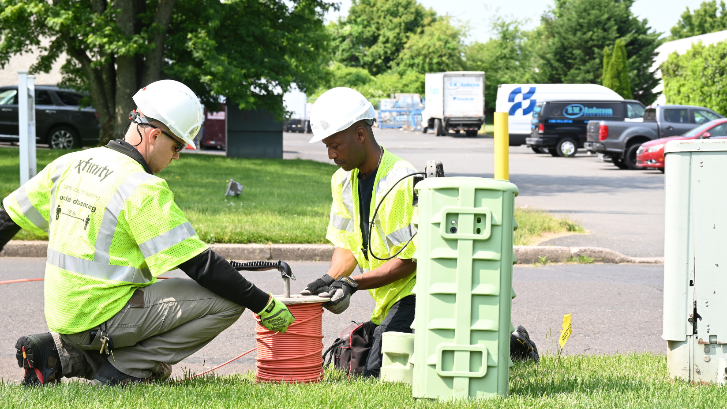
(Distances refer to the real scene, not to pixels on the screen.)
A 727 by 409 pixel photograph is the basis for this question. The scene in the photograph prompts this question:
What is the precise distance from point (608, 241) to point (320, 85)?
1358cm

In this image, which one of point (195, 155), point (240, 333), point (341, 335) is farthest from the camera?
point (195, 155)

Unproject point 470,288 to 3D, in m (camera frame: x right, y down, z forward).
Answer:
(0.46, 0.36, 3.42)

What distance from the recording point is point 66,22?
57.5ft

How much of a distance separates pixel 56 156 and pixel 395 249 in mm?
16056

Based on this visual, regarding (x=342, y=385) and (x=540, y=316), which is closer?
(x=342, y=385)

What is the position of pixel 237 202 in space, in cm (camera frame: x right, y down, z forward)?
(-189, -3, 1185)

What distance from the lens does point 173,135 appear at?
388cm

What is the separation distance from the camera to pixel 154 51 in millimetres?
18987

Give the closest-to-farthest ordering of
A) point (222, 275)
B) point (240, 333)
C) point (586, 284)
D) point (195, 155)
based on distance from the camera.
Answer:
point (222, 275), point (240, 333), point (586, 284), point (195, 155)

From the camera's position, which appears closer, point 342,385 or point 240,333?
point 342,385

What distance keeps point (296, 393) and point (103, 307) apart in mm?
994

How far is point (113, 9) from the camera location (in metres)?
18.0

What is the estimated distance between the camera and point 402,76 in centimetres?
6743

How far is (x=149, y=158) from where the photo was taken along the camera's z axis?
3862mm

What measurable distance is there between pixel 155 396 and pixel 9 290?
398 centimetres

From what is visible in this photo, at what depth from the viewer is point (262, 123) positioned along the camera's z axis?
2265 cm

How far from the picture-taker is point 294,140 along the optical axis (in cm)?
4089

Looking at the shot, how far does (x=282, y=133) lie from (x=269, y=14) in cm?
369

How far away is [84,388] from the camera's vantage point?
3.65 m

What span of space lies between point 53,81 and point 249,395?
105 ft

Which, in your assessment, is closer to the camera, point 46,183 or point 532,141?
point 46,183

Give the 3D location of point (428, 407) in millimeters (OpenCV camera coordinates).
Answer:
(282, 878, 3412)
